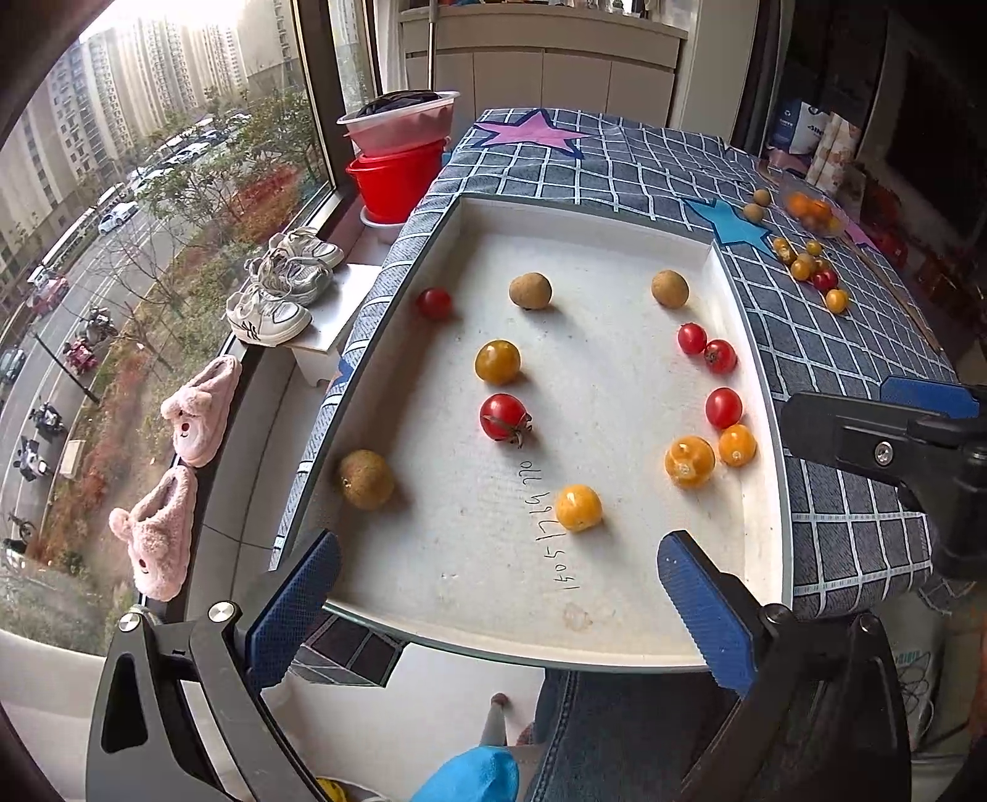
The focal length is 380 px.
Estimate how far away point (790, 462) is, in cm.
18.2
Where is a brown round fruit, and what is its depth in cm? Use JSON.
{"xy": [529, 290], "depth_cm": 21.8}
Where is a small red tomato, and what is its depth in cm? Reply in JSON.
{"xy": [505, 419], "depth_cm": 17.2}
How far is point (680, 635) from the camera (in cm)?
13.7
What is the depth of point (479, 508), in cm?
16.8
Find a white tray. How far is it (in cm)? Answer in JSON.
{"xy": [450, 566], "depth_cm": 15.4}
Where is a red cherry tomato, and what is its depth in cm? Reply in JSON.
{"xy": [690, 335], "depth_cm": 21.1}
